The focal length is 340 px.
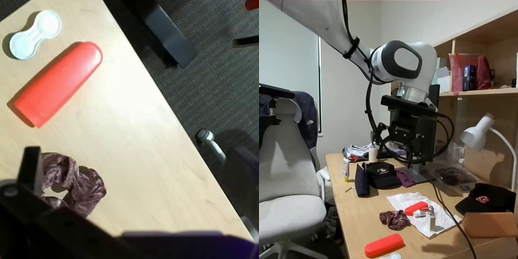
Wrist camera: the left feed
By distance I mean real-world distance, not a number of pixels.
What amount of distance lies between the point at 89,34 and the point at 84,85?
60mm

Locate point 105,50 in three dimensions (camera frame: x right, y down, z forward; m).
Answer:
(-0.029, -0.095, 0.407)

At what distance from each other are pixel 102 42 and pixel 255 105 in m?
1.202

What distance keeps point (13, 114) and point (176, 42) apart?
3.119 ft

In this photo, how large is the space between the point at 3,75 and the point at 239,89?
122.1 centimetres

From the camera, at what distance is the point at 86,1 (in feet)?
1.273

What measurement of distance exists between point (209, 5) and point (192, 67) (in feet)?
0.767

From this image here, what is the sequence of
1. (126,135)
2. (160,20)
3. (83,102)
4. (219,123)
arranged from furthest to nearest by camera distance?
(219,123) → (160,20) → (126,135) → (83,102)

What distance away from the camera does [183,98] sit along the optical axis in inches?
53.48

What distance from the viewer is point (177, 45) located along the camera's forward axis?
1.234 metres

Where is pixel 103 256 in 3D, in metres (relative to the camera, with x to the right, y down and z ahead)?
(-0.006, 0.030, 0.079)

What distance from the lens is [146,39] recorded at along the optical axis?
1.258 metres

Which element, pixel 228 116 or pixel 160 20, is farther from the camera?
pixel 228 116

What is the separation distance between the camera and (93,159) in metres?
0.424

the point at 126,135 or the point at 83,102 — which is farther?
the point at 126,135

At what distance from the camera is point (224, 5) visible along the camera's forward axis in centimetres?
134.7

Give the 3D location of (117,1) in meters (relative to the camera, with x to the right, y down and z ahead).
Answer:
(-0.043, -0.450, 1.190)

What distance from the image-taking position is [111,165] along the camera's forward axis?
0.435m

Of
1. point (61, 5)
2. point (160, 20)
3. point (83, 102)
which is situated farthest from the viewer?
point (160, 20)

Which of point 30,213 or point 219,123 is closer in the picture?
point 30,213

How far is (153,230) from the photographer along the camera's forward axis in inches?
18.69

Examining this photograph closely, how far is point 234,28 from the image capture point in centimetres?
138.0

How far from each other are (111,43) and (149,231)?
256 millimetres
